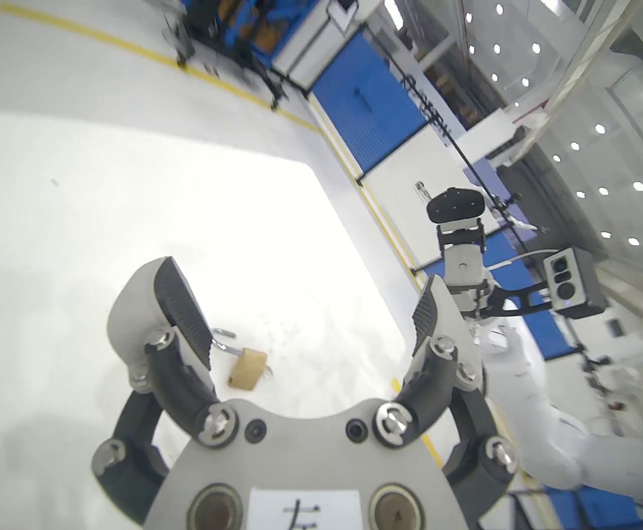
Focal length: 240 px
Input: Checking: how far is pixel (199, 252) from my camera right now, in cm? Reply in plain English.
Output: From the lens, pixel (199, 252) is about 32 centimetres away.
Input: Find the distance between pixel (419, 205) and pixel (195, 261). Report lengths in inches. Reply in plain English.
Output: From pixel (419, 205) to pixel (195, 261) it is 121 inches.
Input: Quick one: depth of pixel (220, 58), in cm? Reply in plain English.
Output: The distance from the camera to pixel (220, 58) is 203 centimetres.
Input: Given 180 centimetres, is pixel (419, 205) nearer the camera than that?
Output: no
